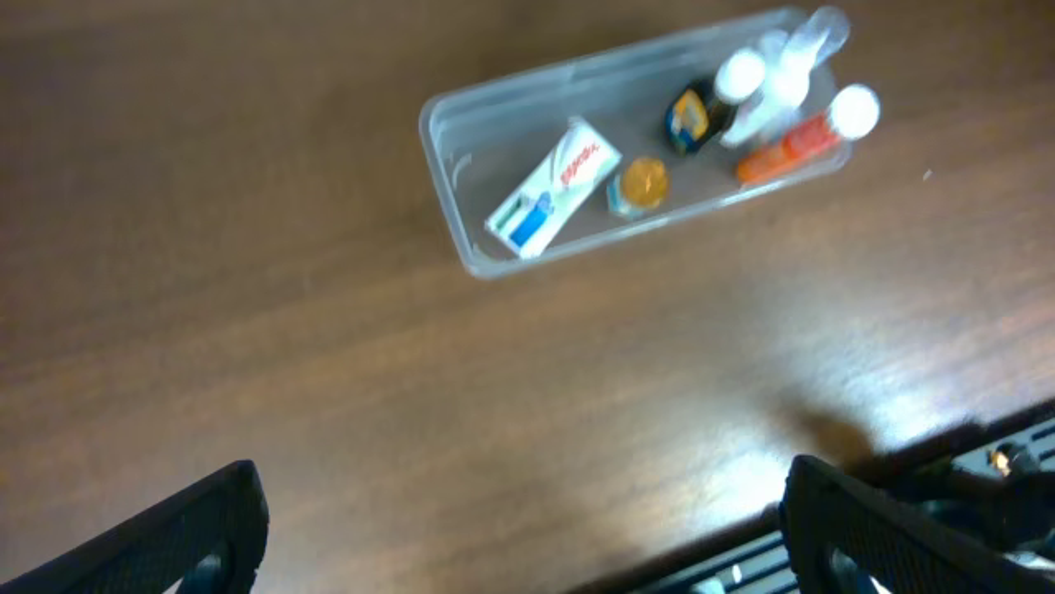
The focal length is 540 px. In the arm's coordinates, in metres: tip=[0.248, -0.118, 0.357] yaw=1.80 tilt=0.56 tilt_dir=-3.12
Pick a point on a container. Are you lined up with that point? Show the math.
Container: pixel (492, 124)
Where the gripper would land: (471, 377)
Offset right in the picture ≈ 0.012 m
Offset up in the picture ≈ 0.205 m
Picture right, in the arm's axes = (cos(yaw), sin(yaw)) = (cos(1.80), sin(1.80)) = (-0.227, 0.974)
Picture up, in the arm's axes = (-sin(yaw), cos(yaw)) = (-0.974, -0.227)
Move = offset right × picture right + offset up × picture up = 0.012 × (-0.227, 0.974) + 0.205 × (-0.974, -0.227) = (-0.202, -0.035) m
New position = tip + move = (0.248, -0.118) + (-0.202, -0.035) = (0.046, -0.153) m
Distance to move = √((-0.202)² + (-0.035)²) = 0.205 m
Lined up (within 0.02 m)? 0.205 ≥ 0.02, so no
